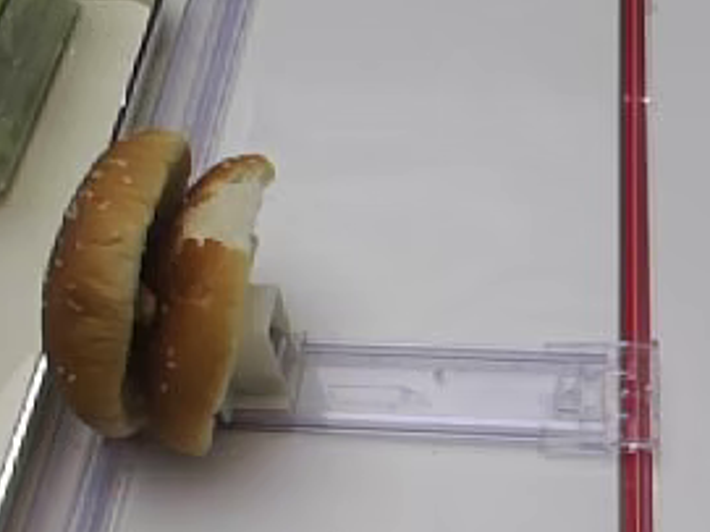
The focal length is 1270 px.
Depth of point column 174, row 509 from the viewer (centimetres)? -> 38.9 centimetres
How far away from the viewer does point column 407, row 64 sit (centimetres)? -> 50.6 centimetres
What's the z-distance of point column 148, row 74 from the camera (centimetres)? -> 50.0 centimetres
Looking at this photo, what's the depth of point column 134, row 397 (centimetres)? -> 36.4 centimetres
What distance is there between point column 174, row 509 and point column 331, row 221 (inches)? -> 4.8 inches
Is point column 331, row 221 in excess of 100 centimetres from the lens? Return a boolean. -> false
